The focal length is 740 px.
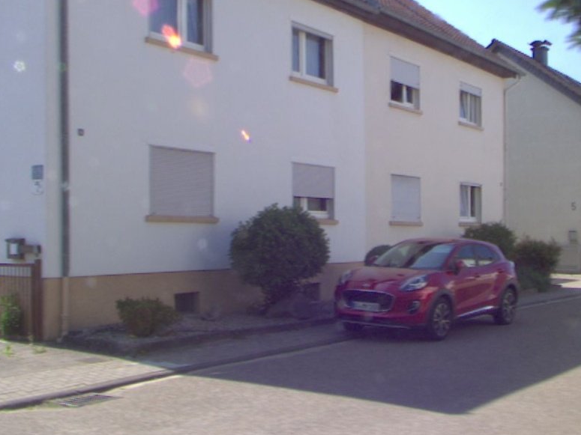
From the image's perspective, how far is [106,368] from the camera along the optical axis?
29.1ft

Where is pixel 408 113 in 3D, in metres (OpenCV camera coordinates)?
(2.98, -2.53, 18.55)

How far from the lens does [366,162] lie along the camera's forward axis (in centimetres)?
1708

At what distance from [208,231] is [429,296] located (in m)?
4.29

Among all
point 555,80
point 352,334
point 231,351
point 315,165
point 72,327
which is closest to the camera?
point 231,351

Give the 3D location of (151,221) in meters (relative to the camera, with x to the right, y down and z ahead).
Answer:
(-2.26, 0.06, 12.12)

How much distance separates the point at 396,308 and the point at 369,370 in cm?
214

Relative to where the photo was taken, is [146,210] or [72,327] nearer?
[72,327]

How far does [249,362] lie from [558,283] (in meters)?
17.8

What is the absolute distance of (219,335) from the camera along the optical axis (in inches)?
424

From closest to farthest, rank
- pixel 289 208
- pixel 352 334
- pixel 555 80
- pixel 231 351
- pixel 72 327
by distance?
pixel 231 351 < pixel 72 327 < pixel 352 334 < pixel 289 208 < pixel 555 80

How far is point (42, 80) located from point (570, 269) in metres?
24.1

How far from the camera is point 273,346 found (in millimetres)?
10650

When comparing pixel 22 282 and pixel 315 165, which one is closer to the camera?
pixel 22 282

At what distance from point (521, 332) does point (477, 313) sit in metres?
0.91

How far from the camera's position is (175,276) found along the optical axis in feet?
41.3

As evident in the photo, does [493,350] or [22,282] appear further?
[22,282]

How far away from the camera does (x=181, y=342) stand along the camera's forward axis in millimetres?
10251

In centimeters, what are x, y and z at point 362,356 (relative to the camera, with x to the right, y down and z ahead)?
(100, 184, 1012)

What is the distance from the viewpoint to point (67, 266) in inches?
427

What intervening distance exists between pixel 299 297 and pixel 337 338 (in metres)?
1.46

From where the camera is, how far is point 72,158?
11069 mm

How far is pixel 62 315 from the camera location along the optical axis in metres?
10.8
